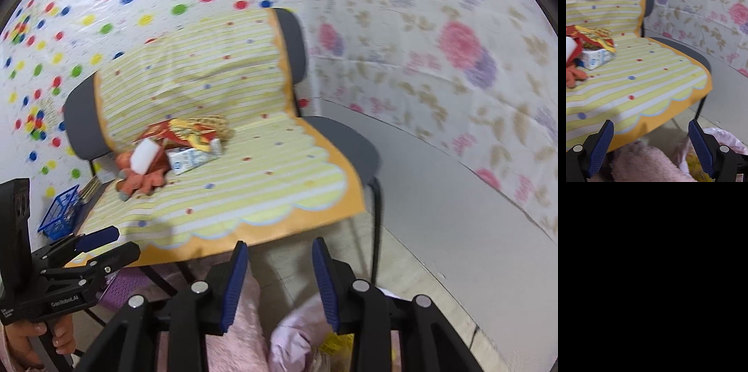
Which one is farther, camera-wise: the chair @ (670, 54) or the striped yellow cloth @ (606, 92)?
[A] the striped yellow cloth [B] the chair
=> [B] the chair
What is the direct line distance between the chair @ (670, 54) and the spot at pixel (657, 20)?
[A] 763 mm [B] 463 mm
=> [B] 463 mm
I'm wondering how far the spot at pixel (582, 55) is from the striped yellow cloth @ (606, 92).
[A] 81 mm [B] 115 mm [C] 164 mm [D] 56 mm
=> [B] 115 mm
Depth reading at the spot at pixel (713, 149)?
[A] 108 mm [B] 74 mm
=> [B] 74 mm
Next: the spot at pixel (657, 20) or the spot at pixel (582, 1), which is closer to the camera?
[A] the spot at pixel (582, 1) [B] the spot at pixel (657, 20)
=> [A] the spot at pixel (582, 1)
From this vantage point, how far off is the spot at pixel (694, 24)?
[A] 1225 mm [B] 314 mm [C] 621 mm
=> [C] 621 mm
